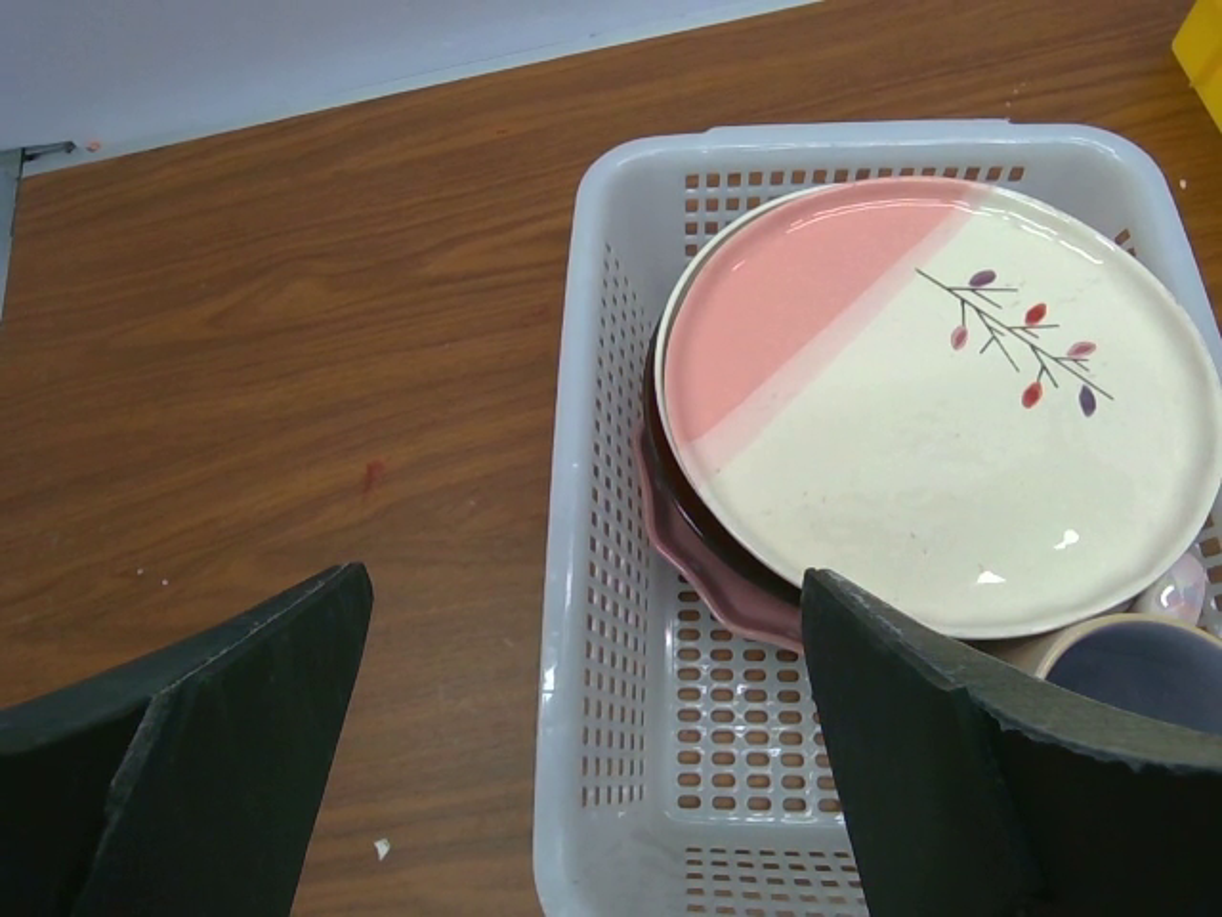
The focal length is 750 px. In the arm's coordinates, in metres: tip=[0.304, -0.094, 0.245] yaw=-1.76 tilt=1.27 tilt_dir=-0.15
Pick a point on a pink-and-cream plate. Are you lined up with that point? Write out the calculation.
Pink-and-cream plate: at (936, 396)
Where the gripper would land if lowered straight down: (643, 705)
Offset right in the image ≈ 0.122 m
Offset up in the image ≈ 0.107 m
Image right, in the arm's axes = (cos(yaw), sin(yaw)) = (cos(-1.76), sin(-1.76)) = (-0.188, -0.982)
Image up, in the arm's axes = (-sin(yaw), cos(yaw)) = (0.982, -0.188)
Move = offset right * image right + offset up * image up = 0.122 * (-0.188, -0.982) + 0.107 * (0.982, -0.188) = (0.082, -0.140) m
Target = tip + move = (0.304, -0.094) + (0.082, -0.140) = (0.386, -0.234) m
Distance to move = sqrt(0.082^2 + (-0.140)^2) = 0.162 m
Lined up (within 0.02 m)? 0.162 >= 0.02, so no
